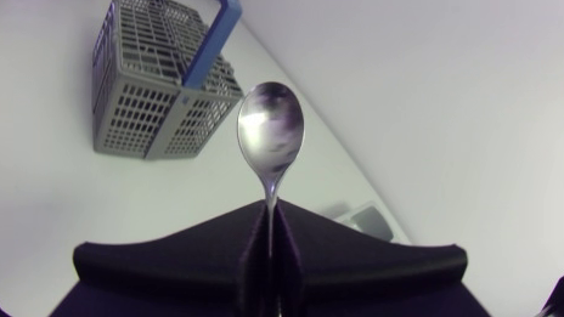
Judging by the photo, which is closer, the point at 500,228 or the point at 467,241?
the point at 500,228

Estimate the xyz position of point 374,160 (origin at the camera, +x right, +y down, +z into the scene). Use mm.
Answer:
(246, 9, 705)

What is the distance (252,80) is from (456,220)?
61.8 cm

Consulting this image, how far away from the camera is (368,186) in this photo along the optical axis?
684 millimetres

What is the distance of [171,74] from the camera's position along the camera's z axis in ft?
0.792

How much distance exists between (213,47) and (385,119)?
1.838ft

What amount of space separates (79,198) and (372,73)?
0.694 metres

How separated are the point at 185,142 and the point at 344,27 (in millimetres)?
606

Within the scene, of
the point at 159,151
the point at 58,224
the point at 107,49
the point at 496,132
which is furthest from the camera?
the point at 496,132

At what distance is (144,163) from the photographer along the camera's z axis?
30.0 cm

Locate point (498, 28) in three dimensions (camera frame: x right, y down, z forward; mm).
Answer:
(531, -296, 459)

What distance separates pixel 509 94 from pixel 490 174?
19.6 cm

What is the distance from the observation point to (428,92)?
0.601m

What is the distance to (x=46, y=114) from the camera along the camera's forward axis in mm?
232

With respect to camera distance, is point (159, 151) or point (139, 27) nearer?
point (139, 27)

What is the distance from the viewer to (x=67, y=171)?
0.222m

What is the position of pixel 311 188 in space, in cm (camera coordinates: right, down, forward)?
(5.5, 5.6, 50.5)

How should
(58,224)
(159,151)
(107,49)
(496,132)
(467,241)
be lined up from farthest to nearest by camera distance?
(467,241) → (496,132) → (159,151) → (107,49) → (58,224)

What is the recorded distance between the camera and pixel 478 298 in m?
0.532

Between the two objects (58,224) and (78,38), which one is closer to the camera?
(58,224)

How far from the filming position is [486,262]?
20.71 inches

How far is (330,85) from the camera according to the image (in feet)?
2.501

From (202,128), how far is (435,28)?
0.613 meters
